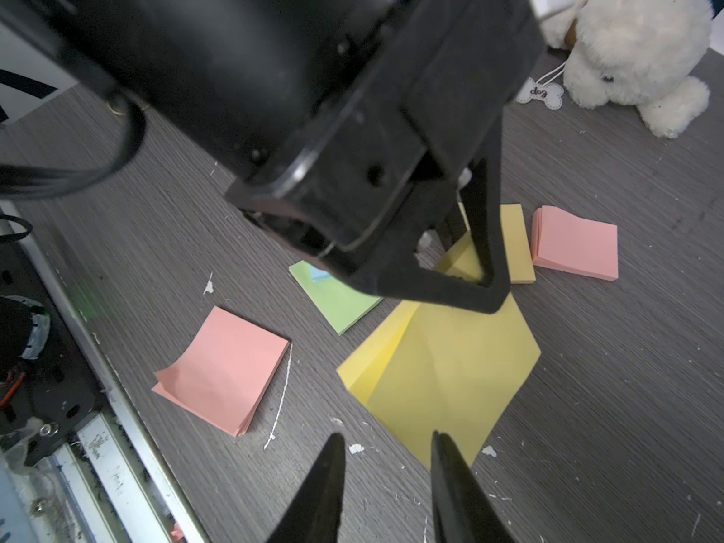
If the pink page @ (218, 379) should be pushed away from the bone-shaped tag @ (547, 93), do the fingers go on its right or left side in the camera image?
Right.
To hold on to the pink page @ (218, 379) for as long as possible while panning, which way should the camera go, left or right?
Left.
